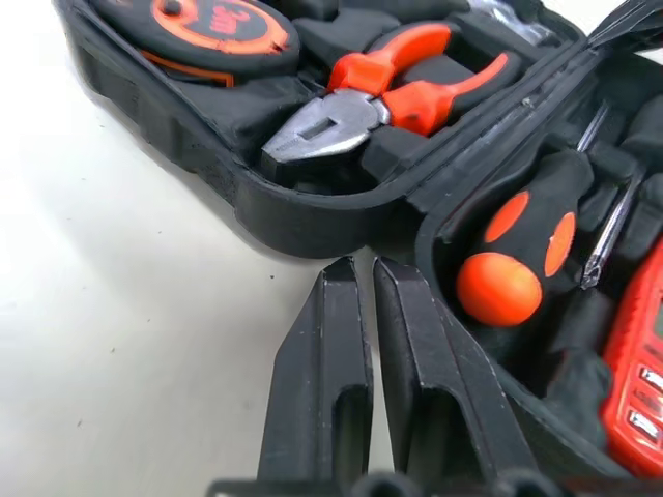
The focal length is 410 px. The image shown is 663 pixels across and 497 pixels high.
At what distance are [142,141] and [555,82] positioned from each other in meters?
0.144

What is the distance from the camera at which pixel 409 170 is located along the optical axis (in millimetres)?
106

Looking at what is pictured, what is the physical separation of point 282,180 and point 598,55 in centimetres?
15.1

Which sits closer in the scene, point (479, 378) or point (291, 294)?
point (479, 378)

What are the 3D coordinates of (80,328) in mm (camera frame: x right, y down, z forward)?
(-58, 18, 95)

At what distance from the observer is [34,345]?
90 mm

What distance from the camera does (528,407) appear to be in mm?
78

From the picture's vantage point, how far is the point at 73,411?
0.281 feet

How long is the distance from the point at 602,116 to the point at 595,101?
0.79 inches

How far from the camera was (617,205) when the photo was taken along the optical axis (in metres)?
0.148

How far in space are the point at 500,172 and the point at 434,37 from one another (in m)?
0.079

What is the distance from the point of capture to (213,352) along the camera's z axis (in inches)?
3.97

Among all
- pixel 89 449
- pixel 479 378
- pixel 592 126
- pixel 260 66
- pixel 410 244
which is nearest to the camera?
pixel 479 378

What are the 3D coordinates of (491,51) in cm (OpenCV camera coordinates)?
(7.0, -8.8, 17.8)

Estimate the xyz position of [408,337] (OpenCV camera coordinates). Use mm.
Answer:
(12, 13, 64)

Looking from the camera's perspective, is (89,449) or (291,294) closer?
(89,449)

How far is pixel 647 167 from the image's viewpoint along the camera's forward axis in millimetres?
146

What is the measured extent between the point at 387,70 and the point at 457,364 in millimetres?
110

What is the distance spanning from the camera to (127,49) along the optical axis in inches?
4.39

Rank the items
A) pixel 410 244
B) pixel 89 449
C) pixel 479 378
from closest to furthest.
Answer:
pixel 479 378 < pixel 89 449 < pixel 410 244

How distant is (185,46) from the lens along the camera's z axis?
0.119m

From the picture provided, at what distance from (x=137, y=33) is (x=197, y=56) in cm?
1.8

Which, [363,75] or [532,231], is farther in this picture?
[363,75]
